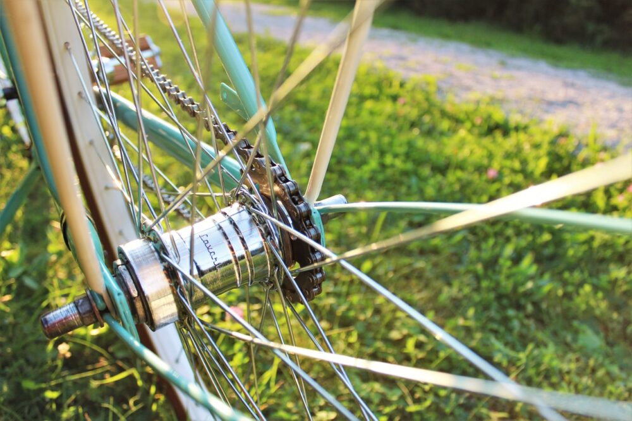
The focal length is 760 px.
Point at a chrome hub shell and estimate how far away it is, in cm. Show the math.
Location: (211, 261)
Edge pixels: (124, 290), (275, 232)
Apparent size = sqrt((275 - 124)^2 + (290 - 232)^2) = 162 px
Real size: about 7.6 cm
Depth = focal length * real size / apparent size = 760 * 7.6 / 162 = 35.7 cm
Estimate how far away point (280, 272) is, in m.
0.376
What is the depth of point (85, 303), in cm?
35.2
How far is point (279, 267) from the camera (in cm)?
37.4
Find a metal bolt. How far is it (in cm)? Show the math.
Location: (70, 317)
Edge pixels: (42, 329), (95, 306)
Apparent size = sqrt((95 - 42)^2 + (329 - 306)^2) = 58 px
Real size: about 2.7 cm
Depth = focal length * real size / apparent size = 760 * 2.7 / 58 = 35.4 cm
